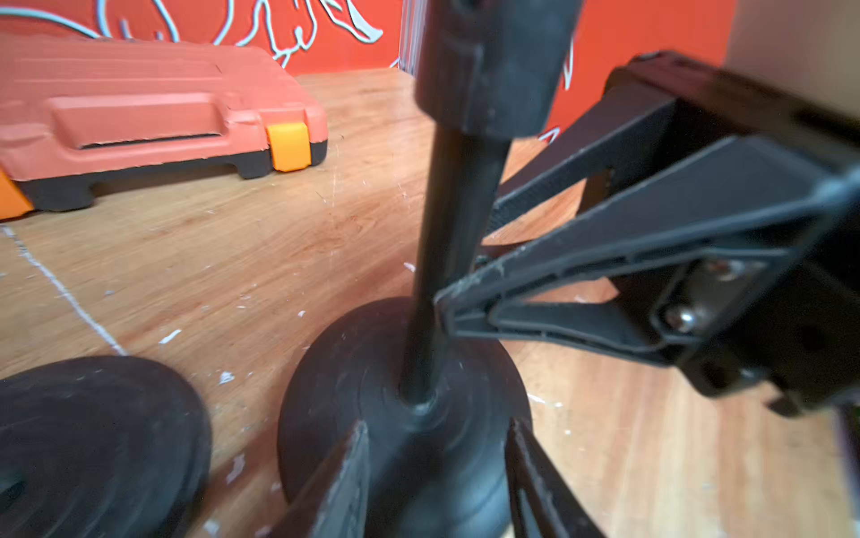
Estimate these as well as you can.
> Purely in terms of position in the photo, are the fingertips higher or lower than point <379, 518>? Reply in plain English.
In the photo, the fingertips appear higher than point <379, 518>.
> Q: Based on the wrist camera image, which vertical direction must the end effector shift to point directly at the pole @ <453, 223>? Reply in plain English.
Up, as the camera sees it.
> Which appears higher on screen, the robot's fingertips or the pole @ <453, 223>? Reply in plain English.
In the photo, the pole @ <453, 223> appears higher than the robot's fingertips.
